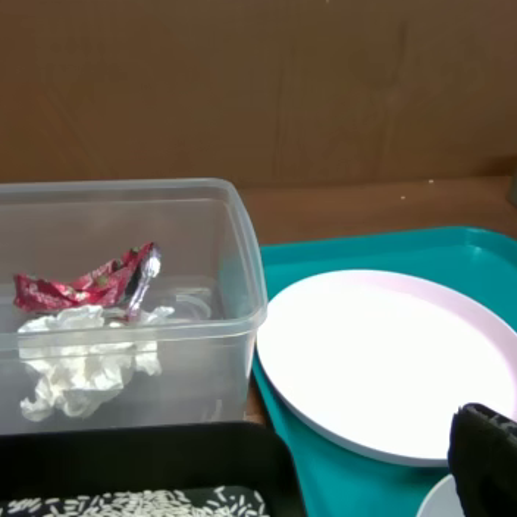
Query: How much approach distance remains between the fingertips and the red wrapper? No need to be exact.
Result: About 22 cm
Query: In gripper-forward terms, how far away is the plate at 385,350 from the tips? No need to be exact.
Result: About 21 cm
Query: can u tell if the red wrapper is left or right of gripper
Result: Left
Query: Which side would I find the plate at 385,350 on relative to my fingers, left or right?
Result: Right
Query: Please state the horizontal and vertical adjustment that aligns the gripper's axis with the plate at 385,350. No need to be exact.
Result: 12 cm to the right, 14 cm down
